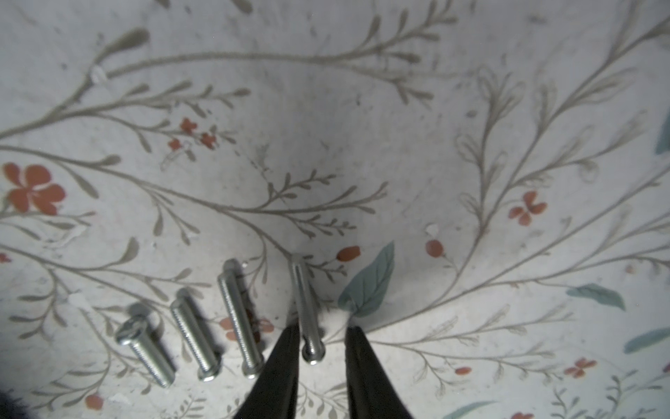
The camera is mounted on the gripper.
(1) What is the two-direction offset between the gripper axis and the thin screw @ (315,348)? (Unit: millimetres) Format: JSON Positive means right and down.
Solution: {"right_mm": -4, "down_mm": 1}
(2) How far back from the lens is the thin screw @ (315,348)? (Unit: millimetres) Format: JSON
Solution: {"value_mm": 93}
